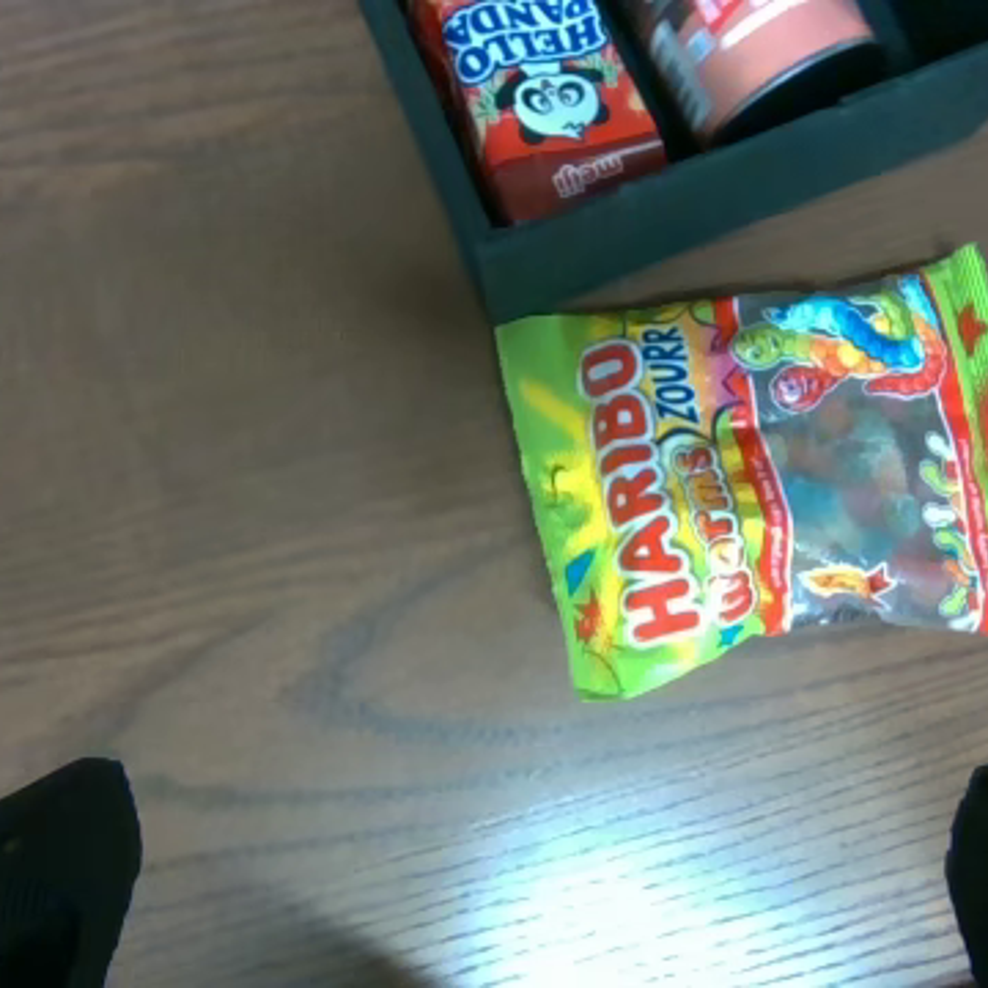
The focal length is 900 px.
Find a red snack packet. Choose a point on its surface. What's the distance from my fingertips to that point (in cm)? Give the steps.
Where the fingertips would meet: pixel (529, 810), depth ~ 9.5 cm
Red snack packet: pixel (563, 138), depth ~ 29.1 cm
Ahead = object depth - fingertip depth = 29.1 - 9.5 = 19.6 cm
Right of the fingertips ~ 0.9 cm
Down from the fingertips ~ -15.0 cm
Distance = sqrt(ahead**2 + right**2 + down**2) = sqrt(19.6**2 + 0.9**2 + (-15.0)**2) = 24.7 cm
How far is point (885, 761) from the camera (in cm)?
32.1
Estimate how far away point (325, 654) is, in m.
0.33
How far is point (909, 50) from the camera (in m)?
0.36
